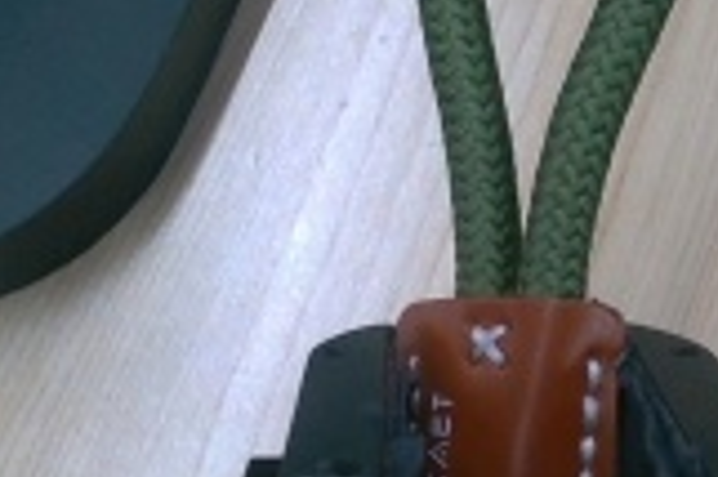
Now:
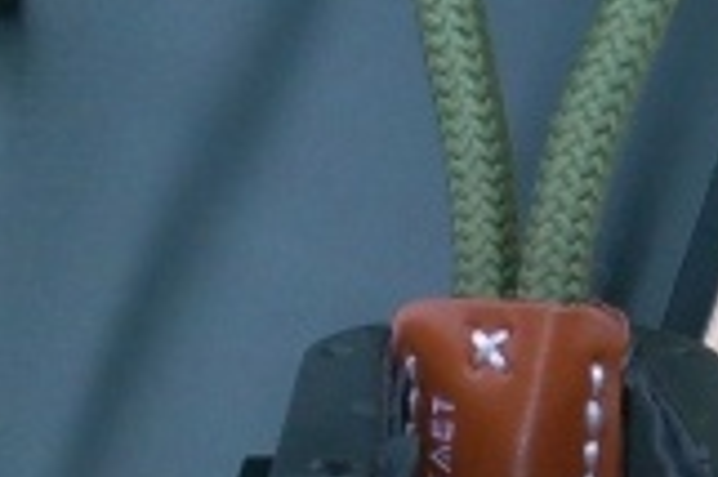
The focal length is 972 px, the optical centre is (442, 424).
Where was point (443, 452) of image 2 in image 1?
moved
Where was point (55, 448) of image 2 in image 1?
out of view
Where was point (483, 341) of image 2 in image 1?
moved
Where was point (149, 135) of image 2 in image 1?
out of view
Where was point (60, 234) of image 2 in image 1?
out of view
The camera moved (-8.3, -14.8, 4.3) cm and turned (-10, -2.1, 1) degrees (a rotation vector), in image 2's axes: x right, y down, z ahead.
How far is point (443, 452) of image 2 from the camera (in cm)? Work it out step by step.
Same point in image 1: it moved, so can't triangulate
Depth ≈ 9.7 cm
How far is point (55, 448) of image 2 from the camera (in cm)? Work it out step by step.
Same point in image 1: out of view, so can't triangulate
Depth ≈ 18.6 cm
